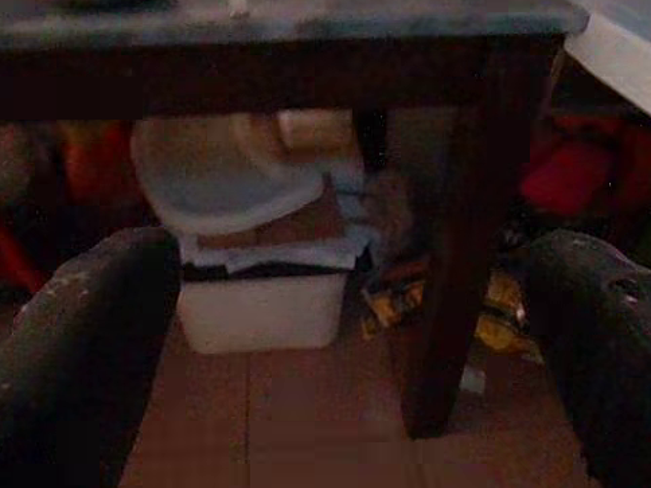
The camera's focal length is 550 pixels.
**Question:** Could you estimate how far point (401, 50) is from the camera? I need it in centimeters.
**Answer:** The depth is 43.5 cm.

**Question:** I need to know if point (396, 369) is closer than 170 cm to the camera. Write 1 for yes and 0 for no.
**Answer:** 1

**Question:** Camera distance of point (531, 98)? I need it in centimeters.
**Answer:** I'd estimate 48.3 cm.

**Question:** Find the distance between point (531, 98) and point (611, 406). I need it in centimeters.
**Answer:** About 45.9 cm.

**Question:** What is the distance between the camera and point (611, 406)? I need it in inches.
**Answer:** I'd estimate 2.9 in.

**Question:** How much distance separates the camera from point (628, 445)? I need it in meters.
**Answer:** Close to 0.071 m.

